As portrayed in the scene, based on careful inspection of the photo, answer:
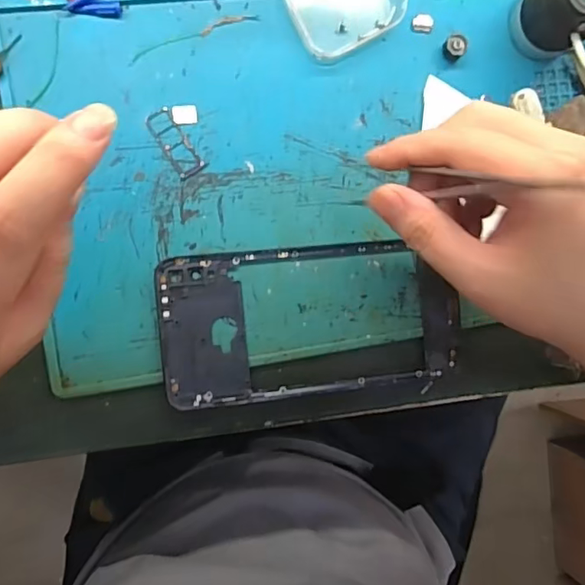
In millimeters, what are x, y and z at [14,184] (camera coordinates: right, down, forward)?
(-80, -31, 151)

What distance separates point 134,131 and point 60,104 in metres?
0.04

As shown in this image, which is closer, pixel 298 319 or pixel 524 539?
pixel 298 319

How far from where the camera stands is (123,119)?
0.29 meters

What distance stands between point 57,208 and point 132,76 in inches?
6.28

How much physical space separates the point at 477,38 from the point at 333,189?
0.424 feet

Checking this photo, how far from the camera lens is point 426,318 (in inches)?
12.68

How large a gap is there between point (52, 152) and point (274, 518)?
337 mm

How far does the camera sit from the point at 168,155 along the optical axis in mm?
294

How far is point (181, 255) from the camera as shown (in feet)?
0.98

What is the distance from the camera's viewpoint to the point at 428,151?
9.05 inches

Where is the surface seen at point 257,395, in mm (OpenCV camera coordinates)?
(-20, 59, 303)

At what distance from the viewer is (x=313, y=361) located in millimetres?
316

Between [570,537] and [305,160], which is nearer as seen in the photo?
[305,160]

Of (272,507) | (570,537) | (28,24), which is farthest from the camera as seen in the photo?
(570,537)

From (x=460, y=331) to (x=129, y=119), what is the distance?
0.23m

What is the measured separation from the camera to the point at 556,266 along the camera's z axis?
0.21m

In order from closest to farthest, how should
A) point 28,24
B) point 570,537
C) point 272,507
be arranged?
point 28,24 → point 272,507 → point 570,537

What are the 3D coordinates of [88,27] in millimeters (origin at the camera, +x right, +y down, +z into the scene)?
(-109, -142, 283)

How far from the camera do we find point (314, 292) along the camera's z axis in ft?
1.02

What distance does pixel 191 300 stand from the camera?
0.977 ft

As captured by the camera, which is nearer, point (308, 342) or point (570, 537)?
point (308, 342)

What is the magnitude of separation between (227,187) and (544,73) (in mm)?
211
